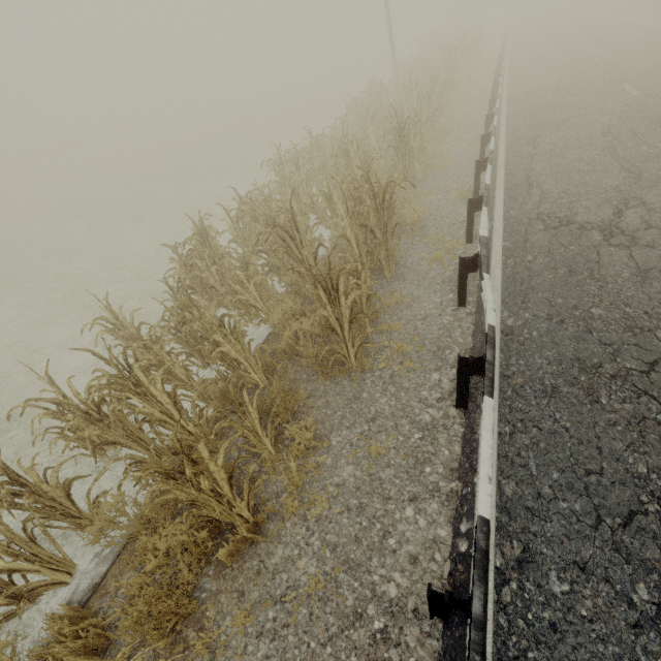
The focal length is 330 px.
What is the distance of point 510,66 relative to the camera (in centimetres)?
1916

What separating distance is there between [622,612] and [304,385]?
12.1ft

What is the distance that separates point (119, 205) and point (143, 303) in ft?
46.1

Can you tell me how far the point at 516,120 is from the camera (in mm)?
11305

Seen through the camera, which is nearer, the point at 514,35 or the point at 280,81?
the point at 514,35

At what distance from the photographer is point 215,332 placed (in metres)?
5.45

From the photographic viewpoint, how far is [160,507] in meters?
4.04

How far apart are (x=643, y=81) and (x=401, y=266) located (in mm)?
12351

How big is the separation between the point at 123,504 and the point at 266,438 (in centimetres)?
186

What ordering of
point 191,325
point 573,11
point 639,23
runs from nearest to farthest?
point 191,325 → point 639,23 → point 573,11

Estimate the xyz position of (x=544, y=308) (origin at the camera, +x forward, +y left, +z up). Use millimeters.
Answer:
(4613, -2991, 310)

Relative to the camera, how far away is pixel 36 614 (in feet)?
12.5

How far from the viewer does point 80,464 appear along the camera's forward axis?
5.36m

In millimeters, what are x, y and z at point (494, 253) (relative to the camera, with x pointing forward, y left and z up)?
(5922, -2933, 1379)

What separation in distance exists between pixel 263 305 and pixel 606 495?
4930 millimetres

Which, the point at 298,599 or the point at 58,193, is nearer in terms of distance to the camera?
the point at 298,599

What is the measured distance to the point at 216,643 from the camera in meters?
2.86

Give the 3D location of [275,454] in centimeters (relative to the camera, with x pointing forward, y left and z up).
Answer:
(409, 68, -154)

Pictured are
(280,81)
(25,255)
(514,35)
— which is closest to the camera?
(25,255)

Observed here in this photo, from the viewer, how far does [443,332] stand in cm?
498

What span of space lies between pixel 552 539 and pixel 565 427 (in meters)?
1.12

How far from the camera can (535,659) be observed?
2266 mm

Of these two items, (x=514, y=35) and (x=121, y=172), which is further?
(x=514, y=35)
